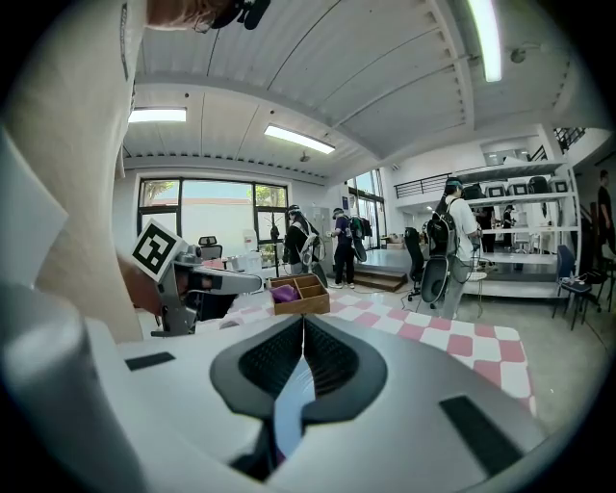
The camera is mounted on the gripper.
The camera is separated from the surface at (218, 168) by 9 feet.
From the surface at (305, 224) to the surface at (218, 323) it is 5 feet.
The z-distance from the camera to the surface at (394, 271) is 10 feet.
As the crow flies, the surface at (181, 222) to the surface at (358, 199) is 18 feet.
The camera sees the surface at (358, 199) at a depth of 17 feet.
The distance separating the surface at (218, 168) and the surface at (231, 163) is roughly 1 foot.
Measured from the camera, the surface at (231, 163) is 9 feet away.
